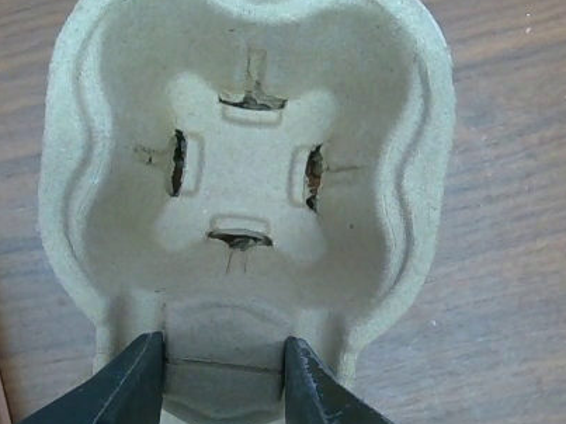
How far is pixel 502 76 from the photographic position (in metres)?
0.230

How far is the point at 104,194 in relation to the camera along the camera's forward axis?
0.472 ft

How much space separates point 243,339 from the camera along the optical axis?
0.466ft

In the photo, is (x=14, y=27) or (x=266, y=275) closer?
(x=266, y=275)

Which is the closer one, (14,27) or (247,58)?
(247,58)

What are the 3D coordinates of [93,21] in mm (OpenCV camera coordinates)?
(-47, -47, 137)

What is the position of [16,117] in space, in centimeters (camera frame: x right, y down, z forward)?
(-10.7, -3.8, 21.6)

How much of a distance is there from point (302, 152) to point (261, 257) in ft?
0.120

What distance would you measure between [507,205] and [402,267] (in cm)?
11.1

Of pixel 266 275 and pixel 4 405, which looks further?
pixel 4 405

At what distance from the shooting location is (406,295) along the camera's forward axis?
0.463 feet

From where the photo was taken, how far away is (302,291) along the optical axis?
154 millimetres

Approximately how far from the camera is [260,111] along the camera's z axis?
176 millimetres

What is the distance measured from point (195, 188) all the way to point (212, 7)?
5.6 centimetres

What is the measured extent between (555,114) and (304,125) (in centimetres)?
12.0

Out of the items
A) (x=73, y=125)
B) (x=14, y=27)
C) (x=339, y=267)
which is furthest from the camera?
(x=14, y=27)

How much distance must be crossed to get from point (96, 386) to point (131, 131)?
78 mm

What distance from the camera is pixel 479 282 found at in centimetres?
23.3

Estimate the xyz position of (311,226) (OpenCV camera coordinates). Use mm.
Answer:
(9, 5, 172)

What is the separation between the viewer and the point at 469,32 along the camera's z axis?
22.8cm

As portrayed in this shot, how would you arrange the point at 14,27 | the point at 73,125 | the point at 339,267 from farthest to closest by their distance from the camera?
the point at 14,27, the point at 339,267, the point at 73,125

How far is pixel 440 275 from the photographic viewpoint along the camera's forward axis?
23.1 cm

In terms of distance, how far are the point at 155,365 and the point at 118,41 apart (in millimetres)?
84
